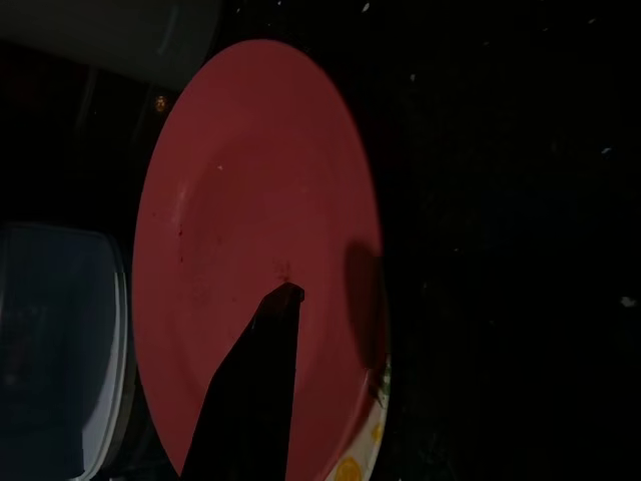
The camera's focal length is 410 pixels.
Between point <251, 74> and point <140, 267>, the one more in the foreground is point <251, 74>.
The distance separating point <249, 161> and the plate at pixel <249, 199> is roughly 19 millimetres.
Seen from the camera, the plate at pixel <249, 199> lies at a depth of 197 millimetres.
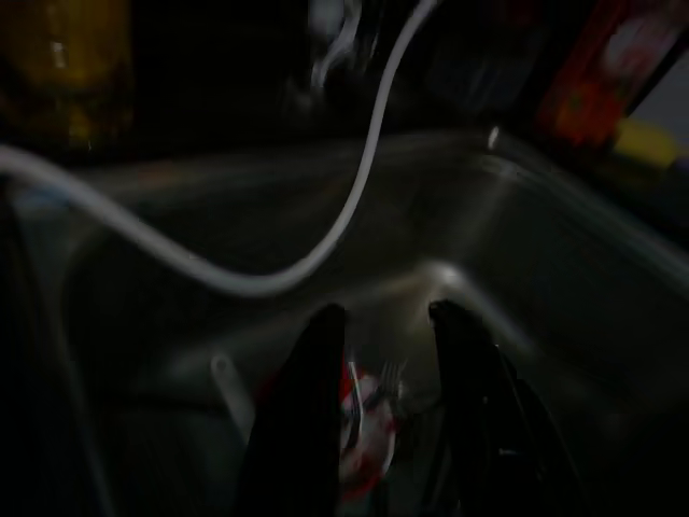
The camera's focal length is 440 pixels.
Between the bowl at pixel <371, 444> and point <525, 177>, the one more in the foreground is the bowl at pixel <371, 444>.
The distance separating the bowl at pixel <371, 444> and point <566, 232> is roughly 328 millimetres.
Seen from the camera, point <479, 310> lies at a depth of 585 millimetres.
